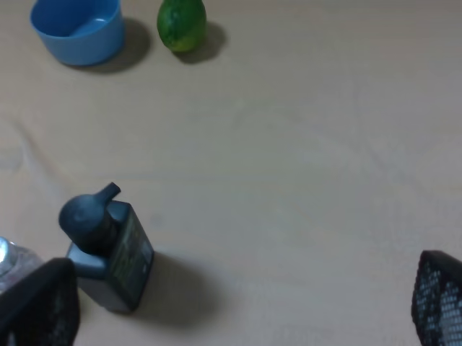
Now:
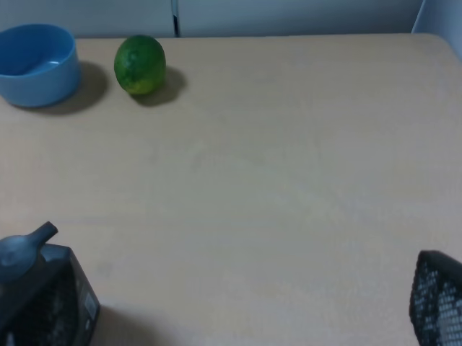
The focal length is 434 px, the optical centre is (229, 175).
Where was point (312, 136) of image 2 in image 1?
[351, 92]
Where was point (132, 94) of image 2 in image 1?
[174, 51]
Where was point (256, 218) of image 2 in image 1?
[294, 174]
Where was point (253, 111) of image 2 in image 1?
[293, 67]
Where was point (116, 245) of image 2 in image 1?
[165, 198]
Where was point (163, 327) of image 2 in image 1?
[210, 272]
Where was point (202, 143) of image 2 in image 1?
[242, 100]
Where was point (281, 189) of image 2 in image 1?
[318, 147]
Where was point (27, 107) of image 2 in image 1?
[77, 65]
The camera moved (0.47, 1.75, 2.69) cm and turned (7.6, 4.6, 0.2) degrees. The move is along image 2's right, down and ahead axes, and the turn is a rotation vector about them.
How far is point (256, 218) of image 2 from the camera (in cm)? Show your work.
Same point in image 1: (294, 174)
Lens distortion: small
Without the rotation = (294, 174) rotated by (-7.6, -4.6, -0.2) degrees = (259, 232)
Disparity in y = 232 - 218 = 14 px
Pixels from centre = 232 - 175 = 57 px
Depth = (focal length * move down - pixels from centre * move ahead) / disparity = (434 * 1.75 - 57 * 2.69) / 14 = (759.5 - 153.33) / 14 = 606.17 / 14 = 43.3 cm
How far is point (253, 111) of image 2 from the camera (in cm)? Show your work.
Same point in image 1: (293, 67)
Lens distortion: small
Without the rotation = (293, 67) rotated by (-7.6, -4.6, -0.2) degrees = (256, 127)
Disparity in y = 127 - 111 = 16 px
Pixels from centre = 127 - 175 = -48 px
Depth = (focal length * move down - pixels from centre * move ahead) / disparity = (434 * 1.75 - (-48) * 2.69) / 16 = (759.5 - (-129.12)) / 16 = 888.62 / 16 = 55.5 cm
